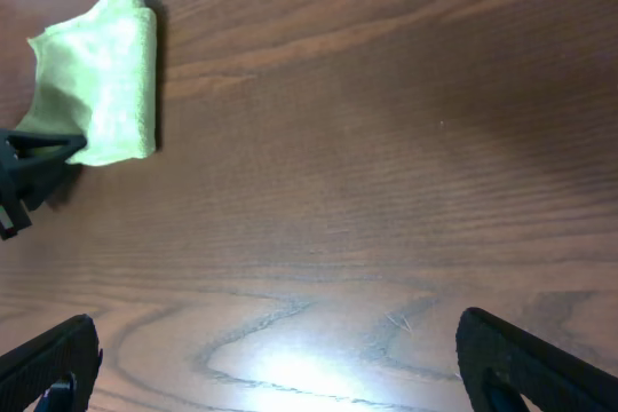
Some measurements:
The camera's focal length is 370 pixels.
For the jaws to reach the cloth at (95, 50), they need to travel 7 inches to the left, 2 inches up and 12 inches forward.
